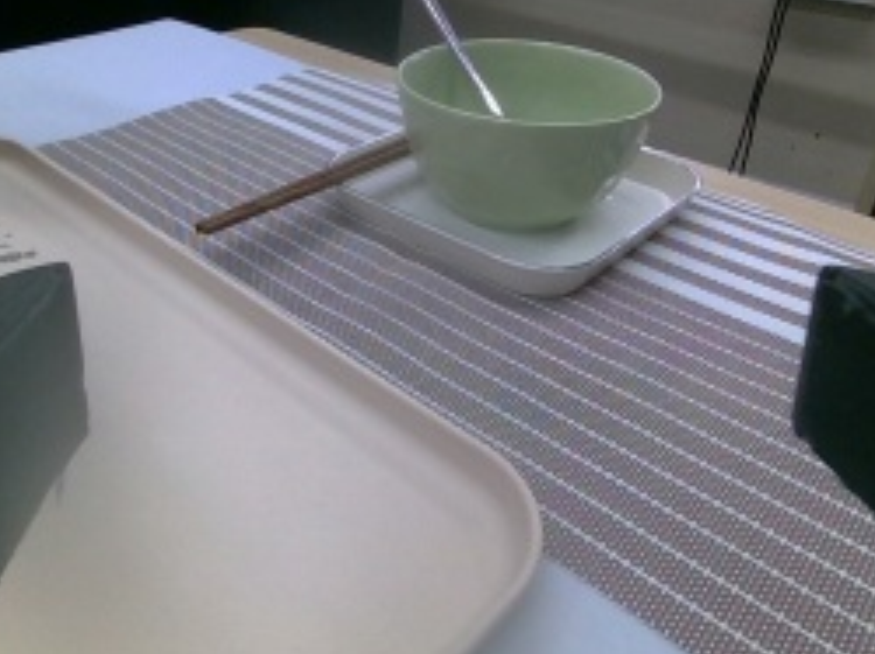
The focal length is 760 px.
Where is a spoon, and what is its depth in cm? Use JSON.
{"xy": [449, 40], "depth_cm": 40.1}
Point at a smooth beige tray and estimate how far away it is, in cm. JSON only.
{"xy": [285, 522], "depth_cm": 21.6}
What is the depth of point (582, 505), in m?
0.226
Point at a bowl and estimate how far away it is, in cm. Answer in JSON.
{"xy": [523, 166], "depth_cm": 32.2}
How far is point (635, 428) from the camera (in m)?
0.254
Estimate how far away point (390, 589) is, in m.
0.198
